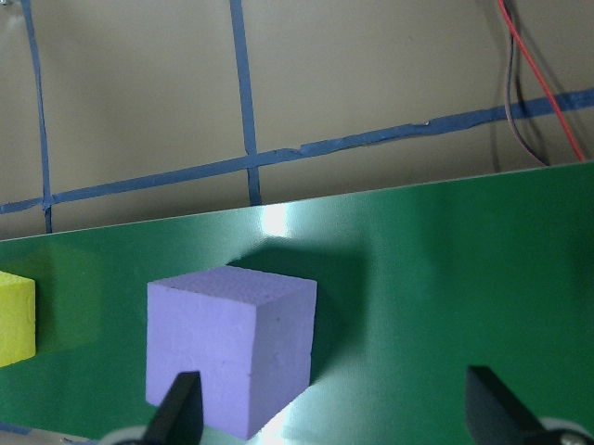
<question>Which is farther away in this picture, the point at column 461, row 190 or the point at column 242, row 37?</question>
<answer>the point at column 242, row 37</answer>
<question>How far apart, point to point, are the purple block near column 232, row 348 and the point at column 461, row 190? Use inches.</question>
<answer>5.0 in</answer>
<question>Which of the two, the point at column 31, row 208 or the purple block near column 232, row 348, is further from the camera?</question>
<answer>the point at column 31, row 208</answer>
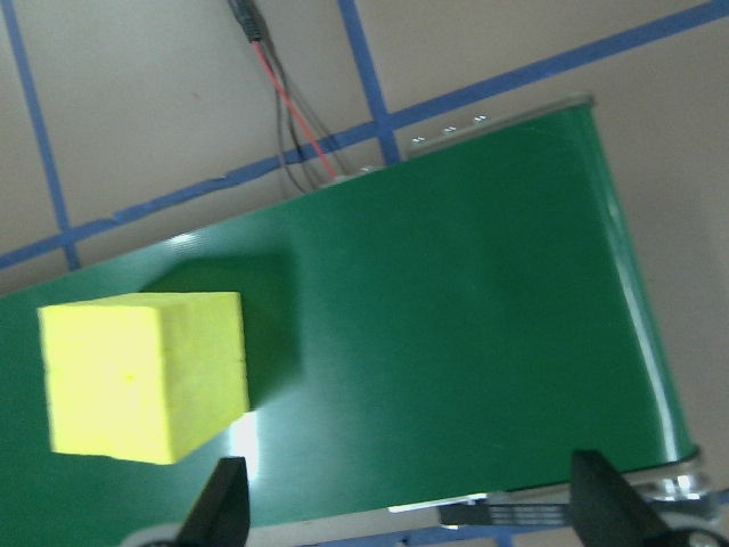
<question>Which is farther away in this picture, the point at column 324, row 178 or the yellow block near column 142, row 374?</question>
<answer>the point at column 324, row 178</answer>
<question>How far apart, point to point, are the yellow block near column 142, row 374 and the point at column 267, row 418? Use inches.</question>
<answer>2.8 in</answer>
